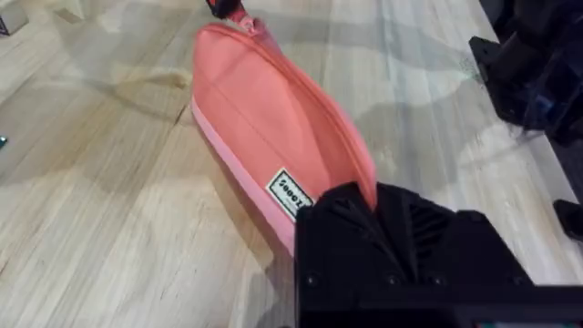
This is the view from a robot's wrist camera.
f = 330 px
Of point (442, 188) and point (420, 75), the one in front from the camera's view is point (442, 188).
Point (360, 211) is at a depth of 6 inches.
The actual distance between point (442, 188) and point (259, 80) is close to 9 inches.
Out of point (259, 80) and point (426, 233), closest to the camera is point (426, 233).
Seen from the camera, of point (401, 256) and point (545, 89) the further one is point (545, 89).
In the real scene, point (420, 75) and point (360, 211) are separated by 14 inches, point to point.
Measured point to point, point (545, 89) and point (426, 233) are 16 inches apart.
